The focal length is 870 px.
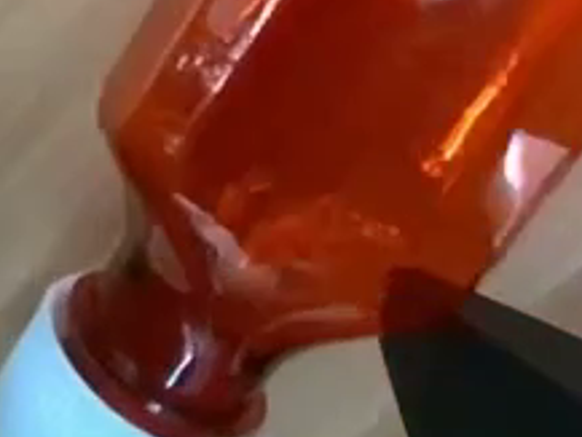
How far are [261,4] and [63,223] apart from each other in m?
0.038

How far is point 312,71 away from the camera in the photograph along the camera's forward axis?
9.0 cm

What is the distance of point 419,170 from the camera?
0.315 ft

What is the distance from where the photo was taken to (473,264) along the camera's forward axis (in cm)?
10.5

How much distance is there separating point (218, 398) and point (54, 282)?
2.5 cm

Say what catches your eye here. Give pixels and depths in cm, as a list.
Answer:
- translucent red plastic bottle (454, 6): 9.0 cm

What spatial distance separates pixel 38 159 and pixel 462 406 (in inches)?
2.10

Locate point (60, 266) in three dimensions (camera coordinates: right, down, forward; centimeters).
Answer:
(-2.9, 0.6, 10.9)

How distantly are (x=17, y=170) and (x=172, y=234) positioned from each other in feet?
0.073

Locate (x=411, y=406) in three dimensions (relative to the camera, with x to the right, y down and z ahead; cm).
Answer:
(1.3, 2.1, 10.6)

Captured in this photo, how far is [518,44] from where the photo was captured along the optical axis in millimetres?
93

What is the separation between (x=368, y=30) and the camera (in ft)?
0.293

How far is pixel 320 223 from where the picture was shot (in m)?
0.095

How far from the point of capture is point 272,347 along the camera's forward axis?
0.100 m

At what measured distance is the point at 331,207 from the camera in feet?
0.311
